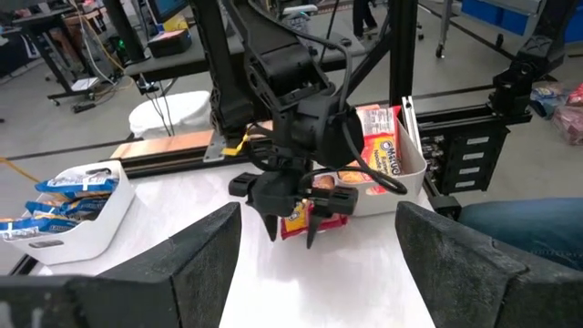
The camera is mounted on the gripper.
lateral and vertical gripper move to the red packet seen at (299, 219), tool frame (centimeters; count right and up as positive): [-0.2, -17.8]
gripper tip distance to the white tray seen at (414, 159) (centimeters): 43.2
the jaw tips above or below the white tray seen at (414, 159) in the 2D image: below
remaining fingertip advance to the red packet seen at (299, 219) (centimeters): 30.7
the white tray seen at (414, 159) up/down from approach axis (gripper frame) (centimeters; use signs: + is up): -10.3
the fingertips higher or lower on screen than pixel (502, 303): higher
